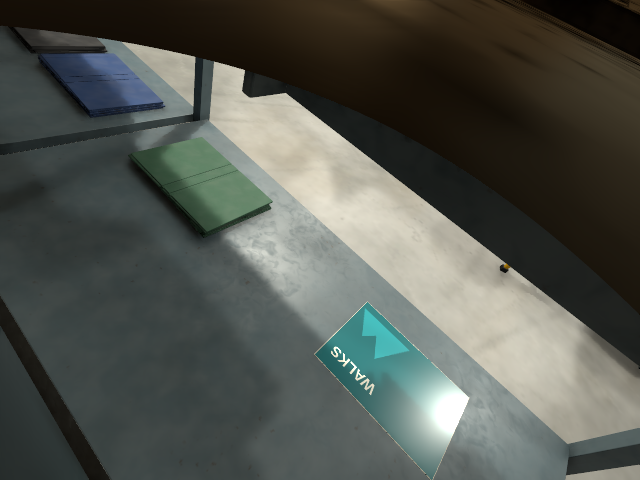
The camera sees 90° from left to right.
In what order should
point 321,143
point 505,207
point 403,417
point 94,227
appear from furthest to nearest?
1. point 321,143
2. point 94,227
3. point 403,417
4. point 505,207

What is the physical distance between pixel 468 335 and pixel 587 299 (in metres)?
1.025

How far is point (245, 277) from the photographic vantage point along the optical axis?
74.0 cm

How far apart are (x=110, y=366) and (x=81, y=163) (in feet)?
1.792

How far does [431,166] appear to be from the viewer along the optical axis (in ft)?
0.743

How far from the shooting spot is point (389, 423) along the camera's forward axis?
62.6 cm

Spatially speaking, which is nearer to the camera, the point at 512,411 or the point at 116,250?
the point at 116,250

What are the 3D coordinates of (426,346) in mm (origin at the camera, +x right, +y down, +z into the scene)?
(260, 260, 777)

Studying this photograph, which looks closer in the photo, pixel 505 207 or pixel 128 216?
pixel 505 207

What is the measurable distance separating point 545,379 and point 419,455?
76.7 centimetres

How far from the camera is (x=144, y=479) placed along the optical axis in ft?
1.517

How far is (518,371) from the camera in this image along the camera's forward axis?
1079mm

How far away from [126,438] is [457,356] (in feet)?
2.310

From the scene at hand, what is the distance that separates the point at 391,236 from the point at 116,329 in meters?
1.026

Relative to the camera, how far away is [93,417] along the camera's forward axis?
1.606 feet

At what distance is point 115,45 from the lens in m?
1.237

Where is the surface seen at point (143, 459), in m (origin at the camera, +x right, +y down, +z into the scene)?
(-0.265, 0.329, 0.476)

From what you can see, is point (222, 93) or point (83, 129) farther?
point (222, 93)

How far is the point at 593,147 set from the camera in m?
0.031

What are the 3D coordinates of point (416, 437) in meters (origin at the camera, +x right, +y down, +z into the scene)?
(0.190, 0.388, 0.625)

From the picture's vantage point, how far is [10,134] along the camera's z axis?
0.793 metres

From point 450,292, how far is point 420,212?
44.9cm

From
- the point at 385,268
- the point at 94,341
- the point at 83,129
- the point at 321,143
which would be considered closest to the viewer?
the point at 94,341
